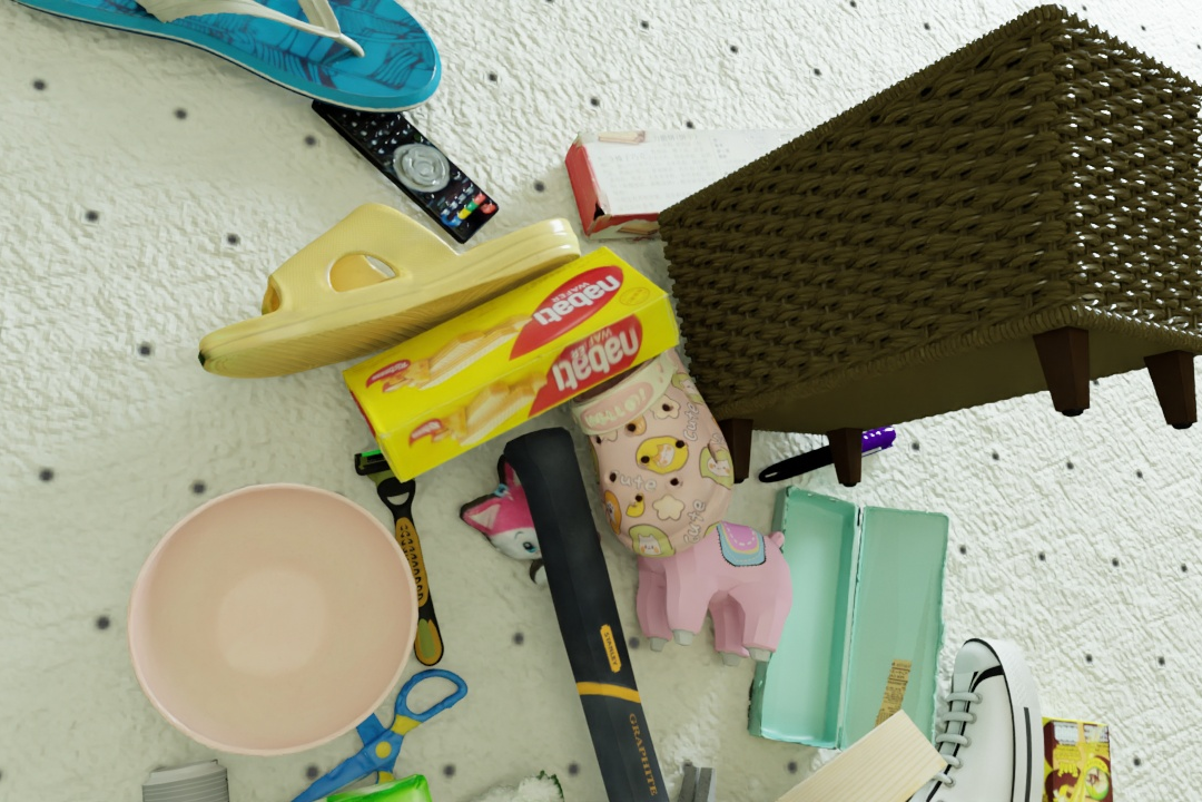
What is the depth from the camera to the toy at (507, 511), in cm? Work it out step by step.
Edge pixels: (460, 509), (539, 581)
Actual size across the line of sight ≈ 7.2 cm
Size in the image = √((539 − 460)² + (581 − 509)²) = 107 px
Focal length ≈ 1020 px
Distance from the camera = focal length × actual size / size in the image = 1020 × 7.2 / 107 = 68.6 cm
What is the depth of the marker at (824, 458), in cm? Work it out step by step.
Edge pixels: (758, 479), (896, 433)
Actual size across the line of sight ≈ 11.5 cm
Size in the image = √((896 − 758)² + (479 − 433)²) = 145 px
Distance from the camera = focal length × actual size / size in the image = 1020 × 11.5 / 145 = 80.9 cm
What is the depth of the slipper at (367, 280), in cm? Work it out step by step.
Edge pixels: (222, 376), (552, 219)
Actual size across the line of sight ≈ 23.7 cm
Size in the image = √((552 − 222)² + (376 − 219)²) = 365 px
Distance from the camera = focal length × actual size / size in the image = 1020 × 23.7 / 365 = 66.2 cm
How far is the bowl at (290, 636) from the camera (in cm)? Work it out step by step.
Edge pixels: (127, 623), (417, 623)
Actual size across the line of sight ≈ 16.8 cm
Size in the image = 417 − 127 = 290 px
Distance from the camera = focal length × actual size / size in the image = 1020 × 16.8 / 290 = 59.1 cm
